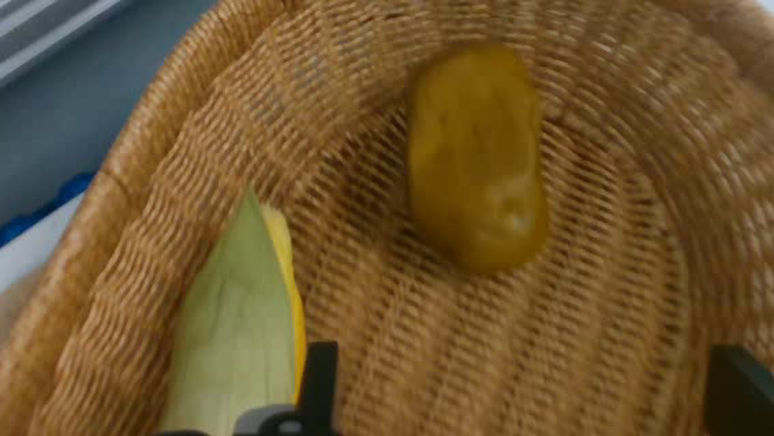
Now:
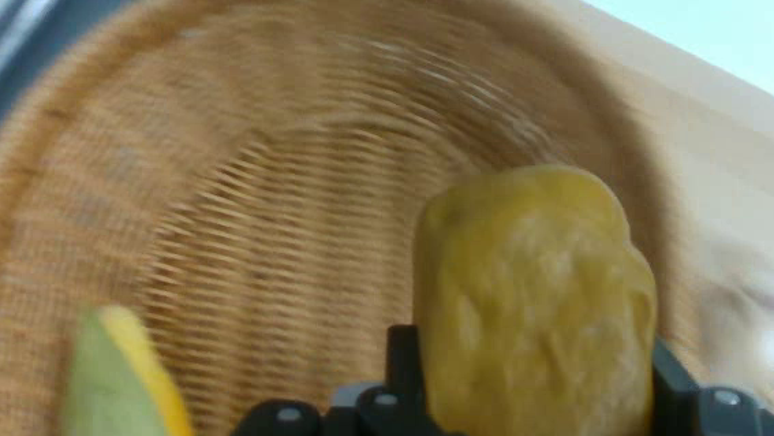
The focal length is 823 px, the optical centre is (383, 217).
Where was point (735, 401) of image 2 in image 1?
out of view
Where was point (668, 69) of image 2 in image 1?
out of view
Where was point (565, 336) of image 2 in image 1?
out of view
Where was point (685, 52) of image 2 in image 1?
out of view
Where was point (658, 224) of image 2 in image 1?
out of view
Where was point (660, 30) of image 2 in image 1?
out of view
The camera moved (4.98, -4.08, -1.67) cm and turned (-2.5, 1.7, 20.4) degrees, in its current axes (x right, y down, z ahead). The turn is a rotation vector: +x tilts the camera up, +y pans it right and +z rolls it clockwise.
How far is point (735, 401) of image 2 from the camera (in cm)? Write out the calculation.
Match in image 1: out of view, so can't triangulate
Depth by eye: about 13.3 cm
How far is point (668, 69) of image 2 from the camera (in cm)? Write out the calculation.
Match in image 1: out of view, so can't triangulate
Depth by eye: about 40.4 cm
